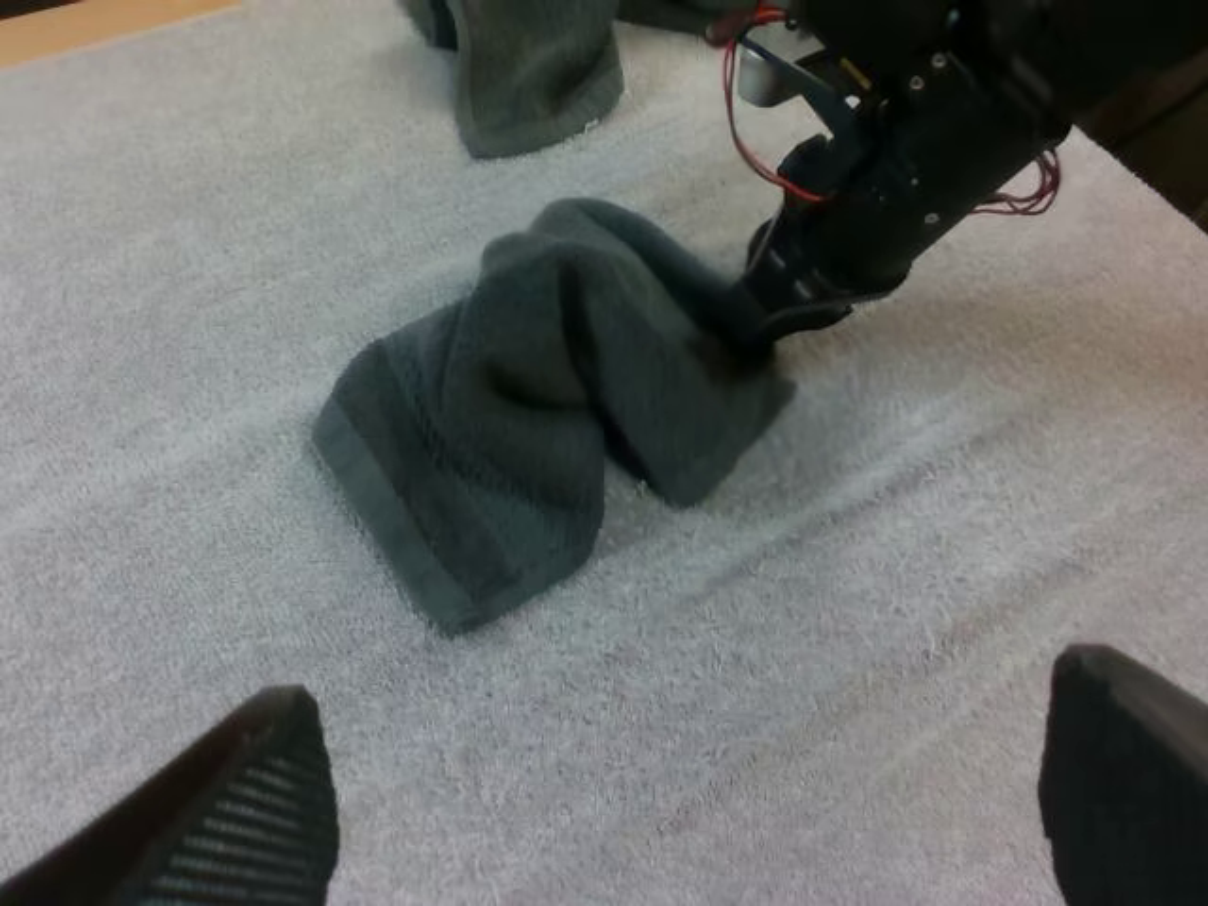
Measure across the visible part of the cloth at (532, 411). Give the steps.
Physical size ~ 18.5 cm
Endpoints: (364, 519), (727, 288)
Size in pixels = sqrt((727 - 364)**2 + (519 - 288)**2) = 430 px
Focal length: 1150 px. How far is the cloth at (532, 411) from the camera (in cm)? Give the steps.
Depth = focal length * physical size / size in pixels = 1150 * 18.5 / 430 = 49.5 cm
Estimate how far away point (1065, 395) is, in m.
0.567
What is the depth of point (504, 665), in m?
0.442
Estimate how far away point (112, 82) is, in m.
0.570
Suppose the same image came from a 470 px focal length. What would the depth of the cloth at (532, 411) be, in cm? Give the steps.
Depth = focal length * physical size / size in pixels = 470 * 18.5 / 430 = 20.2 cm
